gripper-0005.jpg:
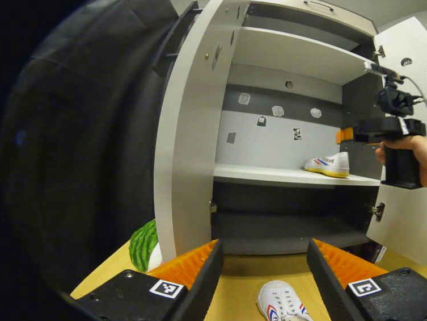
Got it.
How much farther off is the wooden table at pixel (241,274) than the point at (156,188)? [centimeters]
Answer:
26.5 cm.
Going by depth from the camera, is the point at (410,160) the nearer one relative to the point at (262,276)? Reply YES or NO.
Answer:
YES.
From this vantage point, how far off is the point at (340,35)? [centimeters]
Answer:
38.6 cm.
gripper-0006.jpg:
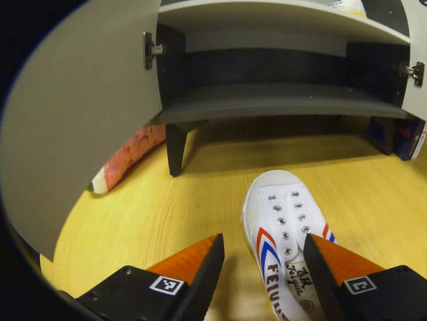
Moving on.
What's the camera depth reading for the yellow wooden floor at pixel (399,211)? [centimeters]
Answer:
15.2 cm.
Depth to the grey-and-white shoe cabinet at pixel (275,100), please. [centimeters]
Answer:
24.8 cm.
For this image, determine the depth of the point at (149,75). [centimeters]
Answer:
19.4 cm.
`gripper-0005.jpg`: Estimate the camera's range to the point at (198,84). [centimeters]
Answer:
15.9 cm.
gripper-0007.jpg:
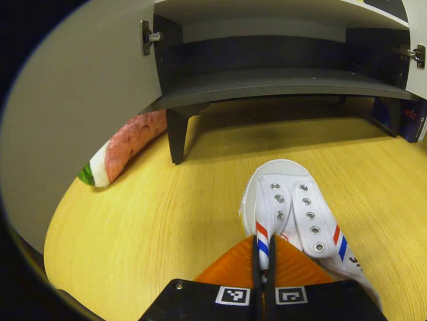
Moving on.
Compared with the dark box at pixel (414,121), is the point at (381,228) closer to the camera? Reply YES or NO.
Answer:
YES.
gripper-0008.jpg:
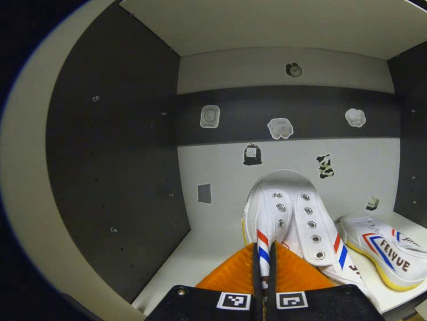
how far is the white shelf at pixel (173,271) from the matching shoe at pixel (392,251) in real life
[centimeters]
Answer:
30.5 cm.
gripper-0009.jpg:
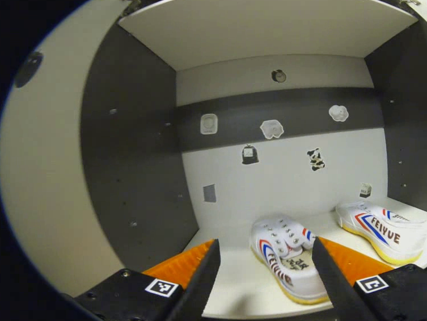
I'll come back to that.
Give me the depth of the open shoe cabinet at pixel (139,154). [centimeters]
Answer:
25.6 cm.
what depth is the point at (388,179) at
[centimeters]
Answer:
27.7 cm.
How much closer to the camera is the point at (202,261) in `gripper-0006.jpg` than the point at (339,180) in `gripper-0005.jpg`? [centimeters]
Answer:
24.4 cm.
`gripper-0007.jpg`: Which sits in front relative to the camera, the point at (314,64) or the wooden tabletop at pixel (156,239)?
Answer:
The wooden tabletop at pixel (156,239).
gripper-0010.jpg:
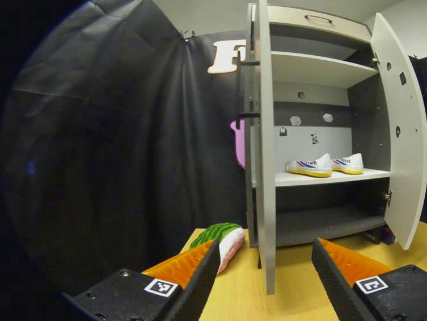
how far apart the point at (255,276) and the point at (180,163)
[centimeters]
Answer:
67.4 cm.
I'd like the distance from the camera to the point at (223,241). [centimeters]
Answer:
52.1 cm.
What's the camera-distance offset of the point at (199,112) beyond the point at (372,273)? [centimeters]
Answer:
85.8 cm.
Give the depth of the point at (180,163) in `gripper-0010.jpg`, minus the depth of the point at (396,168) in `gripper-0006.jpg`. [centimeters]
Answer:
69.2 cm.
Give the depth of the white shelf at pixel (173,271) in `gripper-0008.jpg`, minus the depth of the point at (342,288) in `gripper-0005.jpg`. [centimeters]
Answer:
17.8 cm.
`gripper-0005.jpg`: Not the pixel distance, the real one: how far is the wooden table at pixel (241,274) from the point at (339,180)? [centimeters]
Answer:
38.3 cm.
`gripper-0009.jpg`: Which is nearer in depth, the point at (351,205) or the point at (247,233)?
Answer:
The point at (351,205).
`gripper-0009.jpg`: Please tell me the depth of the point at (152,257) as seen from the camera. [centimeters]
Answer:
22.0 cm.
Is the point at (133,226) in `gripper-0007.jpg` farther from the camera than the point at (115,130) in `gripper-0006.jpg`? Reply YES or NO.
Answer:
YES.
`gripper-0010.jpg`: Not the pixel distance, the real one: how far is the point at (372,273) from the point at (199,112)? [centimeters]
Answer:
94.5 cm.
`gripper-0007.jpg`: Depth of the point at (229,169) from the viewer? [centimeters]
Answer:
26.9 cm.
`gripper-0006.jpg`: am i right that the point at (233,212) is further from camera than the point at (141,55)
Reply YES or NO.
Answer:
YES.
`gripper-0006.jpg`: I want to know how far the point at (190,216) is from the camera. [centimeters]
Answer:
23.7 cm.
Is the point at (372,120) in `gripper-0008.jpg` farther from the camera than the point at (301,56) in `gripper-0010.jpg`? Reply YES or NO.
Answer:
NO.
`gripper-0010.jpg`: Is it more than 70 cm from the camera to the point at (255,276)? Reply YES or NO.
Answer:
NO.
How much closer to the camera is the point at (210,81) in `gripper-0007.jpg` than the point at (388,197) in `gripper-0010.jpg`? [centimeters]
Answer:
9.3 cm.
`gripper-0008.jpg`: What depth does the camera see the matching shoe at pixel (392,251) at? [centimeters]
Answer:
10.2 cm.
